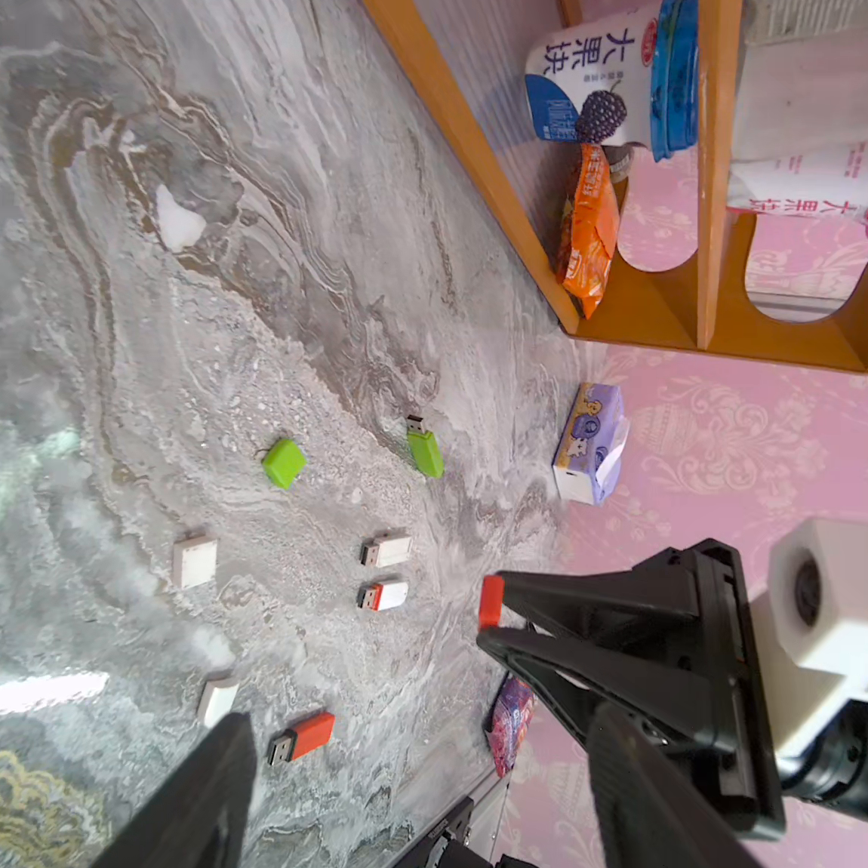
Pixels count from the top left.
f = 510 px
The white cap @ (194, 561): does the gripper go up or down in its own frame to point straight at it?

Down.

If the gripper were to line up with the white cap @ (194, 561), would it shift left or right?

Left.

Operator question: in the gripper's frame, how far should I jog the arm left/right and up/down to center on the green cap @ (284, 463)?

6.9 cm left, then 3.3 cm down.

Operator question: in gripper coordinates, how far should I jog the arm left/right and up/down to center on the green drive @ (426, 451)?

0.2 cm right, then 7.7 cm down.

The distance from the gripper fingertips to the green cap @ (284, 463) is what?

Around 17.5 cm.

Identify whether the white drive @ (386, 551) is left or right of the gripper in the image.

Left.

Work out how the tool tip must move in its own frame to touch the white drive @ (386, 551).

2.6 cm left, then 13.1 cm down, then 21.9 cm forward.

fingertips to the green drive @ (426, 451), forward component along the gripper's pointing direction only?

Around 25.4 cm.

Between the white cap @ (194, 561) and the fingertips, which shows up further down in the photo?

The fingertips.

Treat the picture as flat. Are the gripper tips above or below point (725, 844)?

Above.

